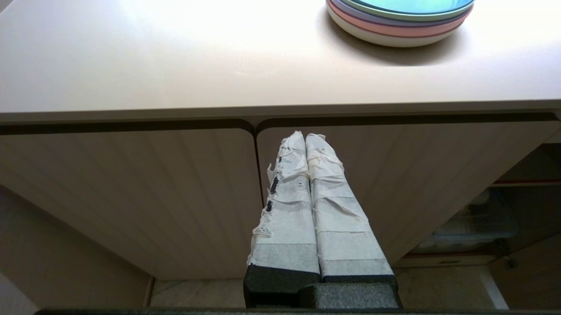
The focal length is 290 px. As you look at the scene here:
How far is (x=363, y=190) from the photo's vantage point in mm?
498

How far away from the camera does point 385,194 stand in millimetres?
511

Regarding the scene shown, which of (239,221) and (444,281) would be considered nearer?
(239,221)

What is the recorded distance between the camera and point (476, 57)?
0.38 m

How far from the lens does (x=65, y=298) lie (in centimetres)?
63.5

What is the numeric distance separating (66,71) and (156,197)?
0.23 m

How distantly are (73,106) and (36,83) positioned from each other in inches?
2.97

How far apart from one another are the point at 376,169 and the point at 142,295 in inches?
37.12

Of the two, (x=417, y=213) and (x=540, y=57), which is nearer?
(x=540, y=57)

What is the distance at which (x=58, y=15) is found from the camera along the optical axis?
0.43m

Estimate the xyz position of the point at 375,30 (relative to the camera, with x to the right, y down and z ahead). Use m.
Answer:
(0.118, -0.164, 0.352)

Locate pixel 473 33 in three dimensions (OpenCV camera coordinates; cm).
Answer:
(28.5, -19.1, 41.5)

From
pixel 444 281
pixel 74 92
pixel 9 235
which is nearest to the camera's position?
pixel 74 92

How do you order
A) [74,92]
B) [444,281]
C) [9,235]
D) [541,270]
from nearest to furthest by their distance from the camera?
[74,92] → [9,235] → [541,270] → [444,281]

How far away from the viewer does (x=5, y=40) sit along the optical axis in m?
0.40

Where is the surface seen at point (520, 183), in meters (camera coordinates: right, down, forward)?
(0.639, 0.058, 0.747)

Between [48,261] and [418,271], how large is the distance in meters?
1.14

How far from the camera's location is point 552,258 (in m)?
0.79

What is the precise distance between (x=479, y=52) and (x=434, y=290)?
95.0 cm

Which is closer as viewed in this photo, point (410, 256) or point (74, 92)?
point (74, 92)

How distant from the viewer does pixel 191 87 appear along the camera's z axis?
343 mm

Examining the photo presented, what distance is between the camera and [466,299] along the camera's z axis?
102.0 centimetres

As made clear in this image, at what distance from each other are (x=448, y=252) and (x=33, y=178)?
3.864 ft
